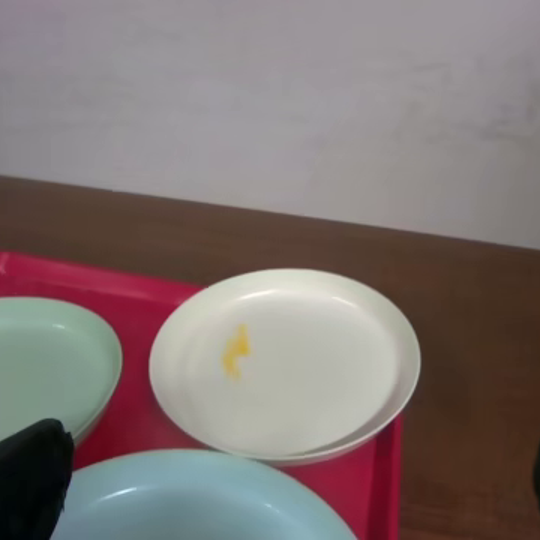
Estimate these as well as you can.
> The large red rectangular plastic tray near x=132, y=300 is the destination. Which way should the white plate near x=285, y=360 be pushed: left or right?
Left
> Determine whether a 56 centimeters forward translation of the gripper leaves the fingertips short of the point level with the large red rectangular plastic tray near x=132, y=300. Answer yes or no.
No
